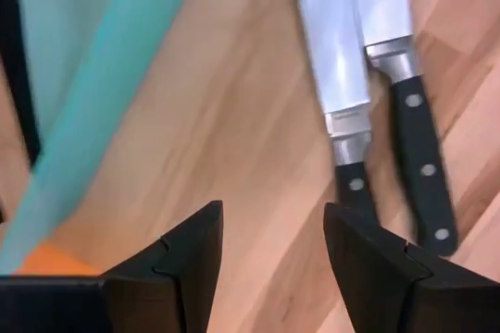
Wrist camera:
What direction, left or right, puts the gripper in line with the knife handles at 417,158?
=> Right.
